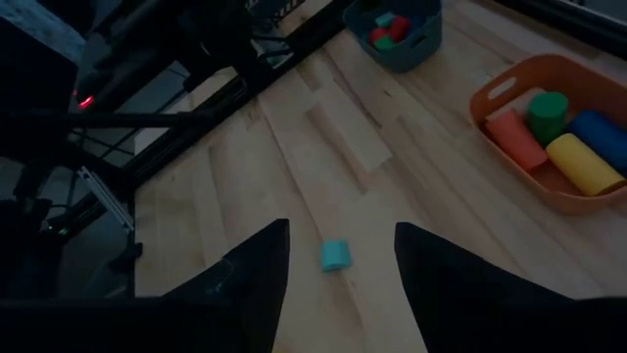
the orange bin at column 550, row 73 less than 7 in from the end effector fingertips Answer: no
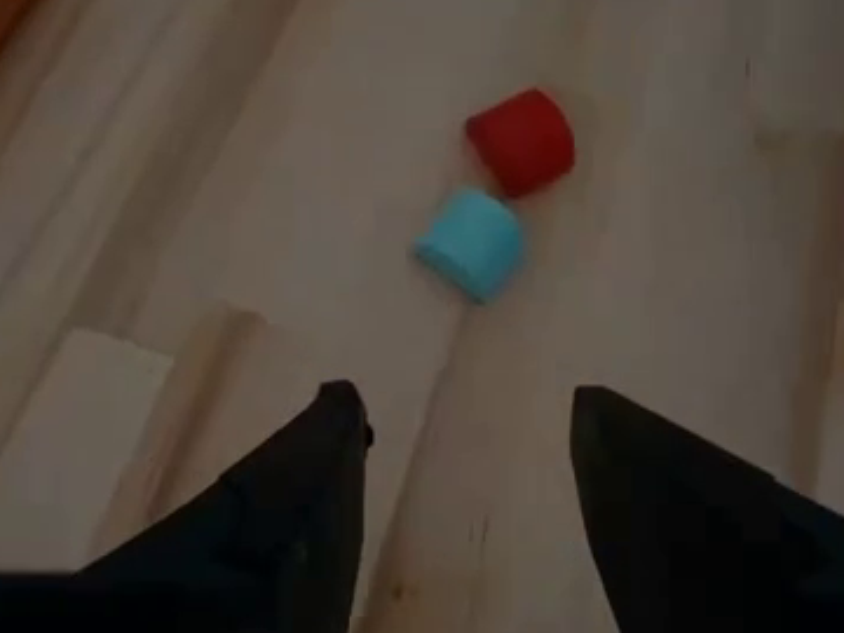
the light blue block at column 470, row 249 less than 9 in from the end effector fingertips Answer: yes
